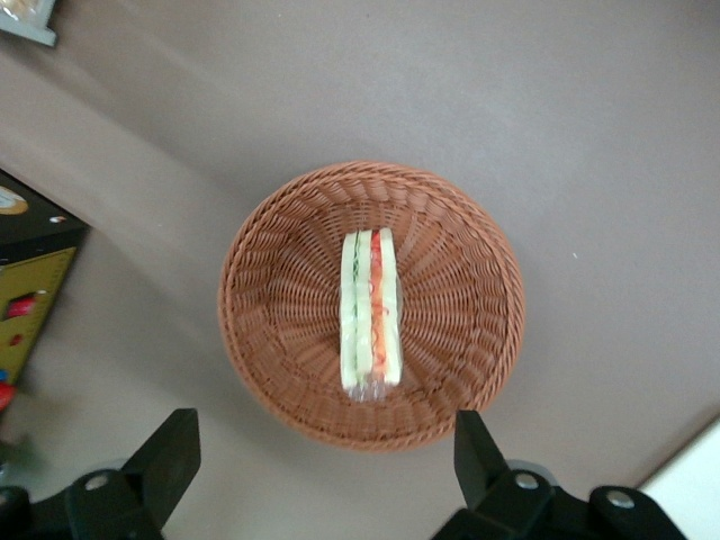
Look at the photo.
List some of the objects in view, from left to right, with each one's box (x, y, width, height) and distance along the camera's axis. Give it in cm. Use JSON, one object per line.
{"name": "black and yellow box", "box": [0, 170, 88, 215], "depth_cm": 40.9}
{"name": "brown wicker basket", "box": [218, 162, 306, 289], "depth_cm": 45.4}
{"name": "wrapped sandwich", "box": [340, 228, 63, 172], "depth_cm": 35.3}

